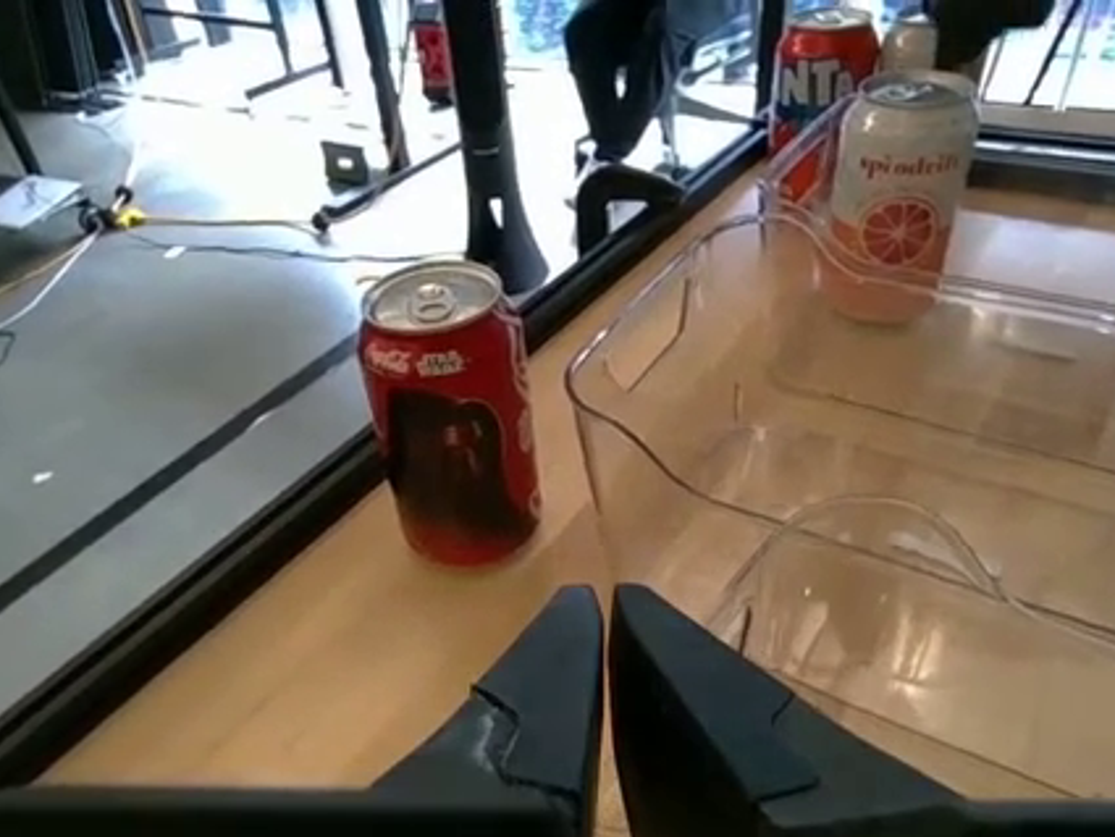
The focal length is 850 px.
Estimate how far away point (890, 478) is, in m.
0.39
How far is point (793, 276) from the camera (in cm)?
42.3
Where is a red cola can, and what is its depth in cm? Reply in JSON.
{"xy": [449, 410], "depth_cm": 32.2}
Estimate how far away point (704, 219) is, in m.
0.62
